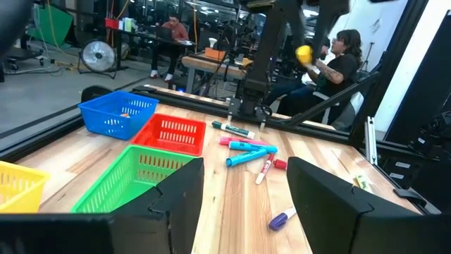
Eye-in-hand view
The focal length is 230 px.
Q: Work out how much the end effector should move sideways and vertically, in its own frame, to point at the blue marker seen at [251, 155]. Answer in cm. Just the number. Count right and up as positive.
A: (+4.1, -16.9)
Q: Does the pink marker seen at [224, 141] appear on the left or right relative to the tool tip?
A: left
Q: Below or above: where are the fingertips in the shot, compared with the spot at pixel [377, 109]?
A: below
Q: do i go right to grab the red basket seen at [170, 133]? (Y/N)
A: N
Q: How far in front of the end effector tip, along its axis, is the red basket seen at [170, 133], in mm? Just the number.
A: 376
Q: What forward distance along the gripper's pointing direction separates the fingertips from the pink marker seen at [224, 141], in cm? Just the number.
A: 41.5
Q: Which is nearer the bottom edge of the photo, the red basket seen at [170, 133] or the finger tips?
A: the finger tips
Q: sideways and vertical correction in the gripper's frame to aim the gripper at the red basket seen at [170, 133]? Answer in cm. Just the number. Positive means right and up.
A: (-13.7, -12.7)
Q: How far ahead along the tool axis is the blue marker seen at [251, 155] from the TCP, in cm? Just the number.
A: 35.4
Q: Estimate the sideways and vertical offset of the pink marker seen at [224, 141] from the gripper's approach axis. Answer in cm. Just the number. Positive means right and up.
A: (-1.8, -16.2)
